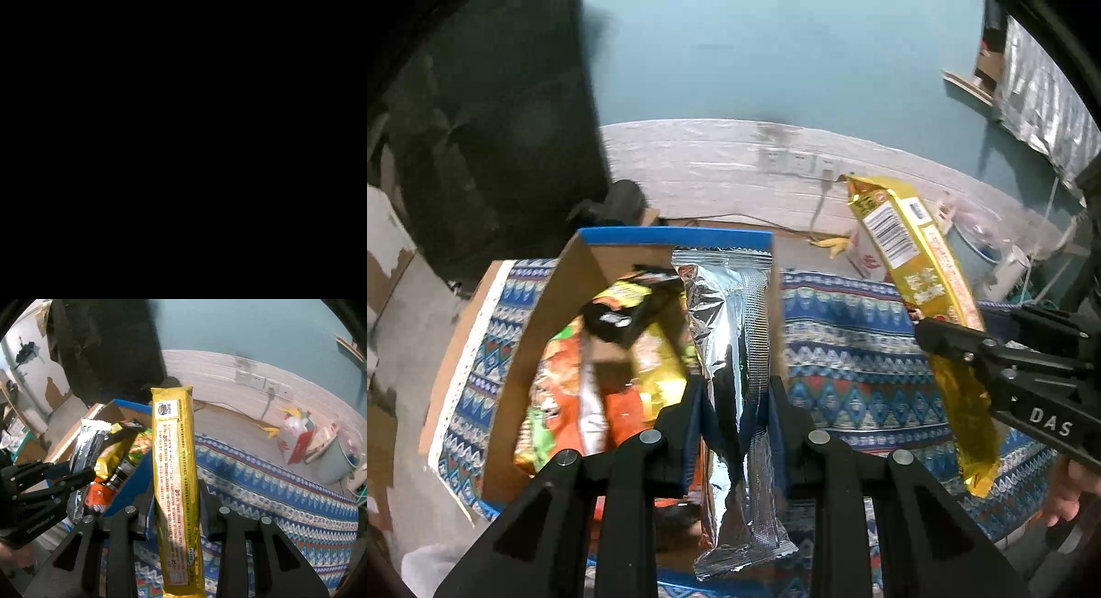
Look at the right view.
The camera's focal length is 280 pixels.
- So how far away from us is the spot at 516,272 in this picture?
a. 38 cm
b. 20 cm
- a
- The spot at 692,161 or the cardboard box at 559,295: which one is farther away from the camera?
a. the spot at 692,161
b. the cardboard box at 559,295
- a
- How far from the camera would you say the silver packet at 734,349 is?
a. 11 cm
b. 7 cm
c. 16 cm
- a
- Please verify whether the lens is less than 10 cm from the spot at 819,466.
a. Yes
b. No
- a
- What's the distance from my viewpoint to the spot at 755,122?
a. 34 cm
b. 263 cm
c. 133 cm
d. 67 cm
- d
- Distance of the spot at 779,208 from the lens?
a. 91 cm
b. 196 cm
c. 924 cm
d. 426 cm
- a
